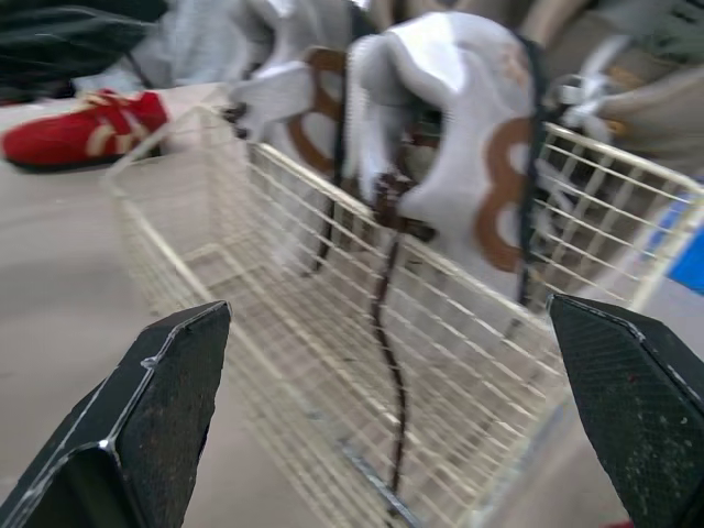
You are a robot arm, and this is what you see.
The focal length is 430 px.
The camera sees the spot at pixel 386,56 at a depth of 0.151 metres.
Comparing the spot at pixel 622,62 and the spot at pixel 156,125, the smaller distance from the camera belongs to the spot at pixel 622,62.
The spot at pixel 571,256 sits 0.212 metres from the camera.
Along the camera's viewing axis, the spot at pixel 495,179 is 0.159 metres out.
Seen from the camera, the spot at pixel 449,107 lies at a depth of 0.147 metres.
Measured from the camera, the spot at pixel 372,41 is 0.152 metres away.
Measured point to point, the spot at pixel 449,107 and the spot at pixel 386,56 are 0.029 metres apart.
